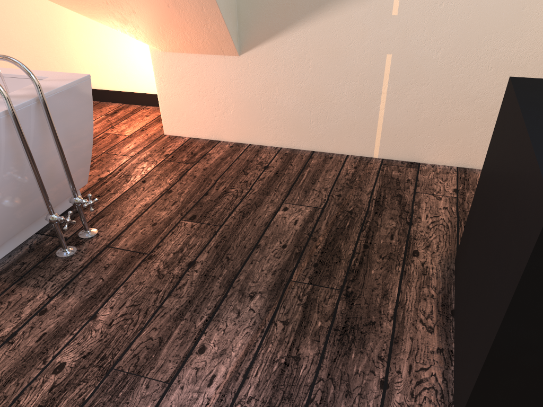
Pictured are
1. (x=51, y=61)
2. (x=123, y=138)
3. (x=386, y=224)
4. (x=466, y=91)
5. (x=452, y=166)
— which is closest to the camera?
(x=386, y=224)

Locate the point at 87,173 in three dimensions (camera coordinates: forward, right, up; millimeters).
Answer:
(2374, -928, 249)

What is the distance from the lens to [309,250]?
2.06 m

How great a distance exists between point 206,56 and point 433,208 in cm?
158

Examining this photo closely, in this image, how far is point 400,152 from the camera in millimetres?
2784

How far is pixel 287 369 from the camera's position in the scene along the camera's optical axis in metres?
1.53

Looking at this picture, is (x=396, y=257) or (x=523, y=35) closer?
(x=396, y=257)

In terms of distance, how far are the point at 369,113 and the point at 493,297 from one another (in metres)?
1.76

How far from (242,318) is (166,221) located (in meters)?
0.78

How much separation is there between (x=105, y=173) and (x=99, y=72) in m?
1.41

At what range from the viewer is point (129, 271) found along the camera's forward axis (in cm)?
196

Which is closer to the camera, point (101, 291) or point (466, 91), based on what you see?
point (101, 291)

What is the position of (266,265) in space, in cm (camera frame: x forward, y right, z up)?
(198, -2, -18)

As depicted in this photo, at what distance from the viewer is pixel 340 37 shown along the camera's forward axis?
2519mm

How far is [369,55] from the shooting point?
253 cm

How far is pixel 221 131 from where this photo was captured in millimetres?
3076

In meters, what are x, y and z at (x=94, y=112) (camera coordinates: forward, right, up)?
(3.65, -1.37, 0.86)

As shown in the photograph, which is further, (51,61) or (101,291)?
(51,61)

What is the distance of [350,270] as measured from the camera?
6.37 feet

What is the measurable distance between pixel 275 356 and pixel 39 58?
11.4ft

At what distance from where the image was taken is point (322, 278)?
6.23 feet

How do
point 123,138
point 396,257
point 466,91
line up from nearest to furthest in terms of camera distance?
point 396,257 < point 466,91 < point 123,138

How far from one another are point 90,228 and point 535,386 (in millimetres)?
1889
